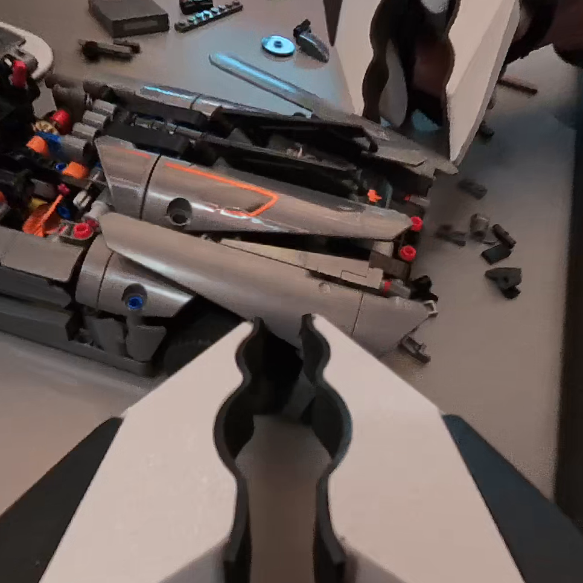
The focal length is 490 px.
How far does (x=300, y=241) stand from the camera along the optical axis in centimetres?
16.9

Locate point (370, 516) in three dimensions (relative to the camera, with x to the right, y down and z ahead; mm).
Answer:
(12, 35, 70)

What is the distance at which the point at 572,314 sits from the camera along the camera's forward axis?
9.90 inches

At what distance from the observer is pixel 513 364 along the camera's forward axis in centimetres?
23.2

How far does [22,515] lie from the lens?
69 mm

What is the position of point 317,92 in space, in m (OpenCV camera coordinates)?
(0.017, -0.128, 0.356)

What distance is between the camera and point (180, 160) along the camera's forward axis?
6.83 inches

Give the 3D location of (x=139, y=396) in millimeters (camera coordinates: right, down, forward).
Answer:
(-61, 44, 189)

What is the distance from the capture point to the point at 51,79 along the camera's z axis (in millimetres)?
245

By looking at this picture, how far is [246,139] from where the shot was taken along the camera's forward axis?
186mm

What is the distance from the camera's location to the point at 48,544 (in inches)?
2.53

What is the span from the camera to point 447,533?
67 millimetres
